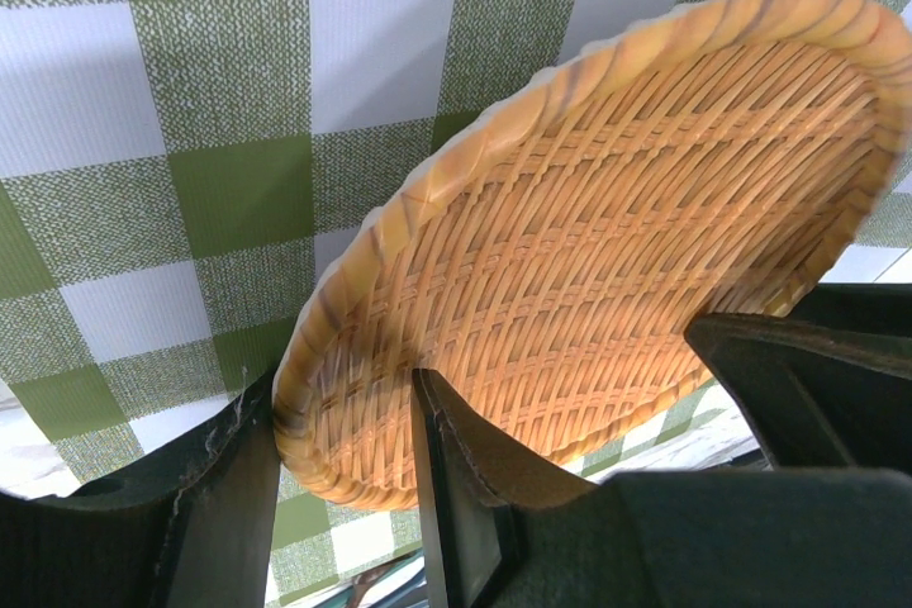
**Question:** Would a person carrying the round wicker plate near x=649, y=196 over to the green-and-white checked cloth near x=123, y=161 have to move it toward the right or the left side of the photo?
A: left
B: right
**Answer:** A

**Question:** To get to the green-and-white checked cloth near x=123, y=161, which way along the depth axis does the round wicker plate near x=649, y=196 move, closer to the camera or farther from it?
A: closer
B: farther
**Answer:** A

